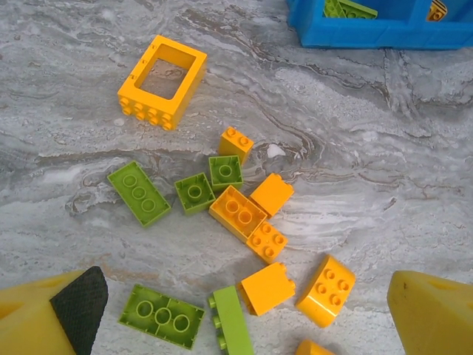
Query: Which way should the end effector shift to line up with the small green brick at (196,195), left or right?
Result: left
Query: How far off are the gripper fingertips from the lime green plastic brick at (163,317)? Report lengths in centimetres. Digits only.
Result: 18.2
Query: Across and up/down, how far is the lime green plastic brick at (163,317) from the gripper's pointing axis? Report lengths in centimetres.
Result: 6.6 left and 13.8 down
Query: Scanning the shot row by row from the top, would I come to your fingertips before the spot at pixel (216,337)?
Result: yes
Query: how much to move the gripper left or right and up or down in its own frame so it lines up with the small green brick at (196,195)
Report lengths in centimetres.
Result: 4.8 left and 7.0 down
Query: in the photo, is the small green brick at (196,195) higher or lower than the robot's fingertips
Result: higher
